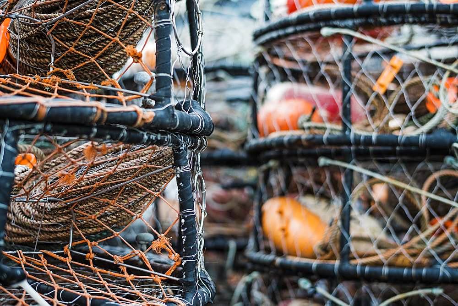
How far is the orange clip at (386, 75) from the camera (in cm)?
131.7
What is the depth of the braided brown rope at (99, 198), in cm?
88.3
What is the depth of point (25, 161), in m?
1.01
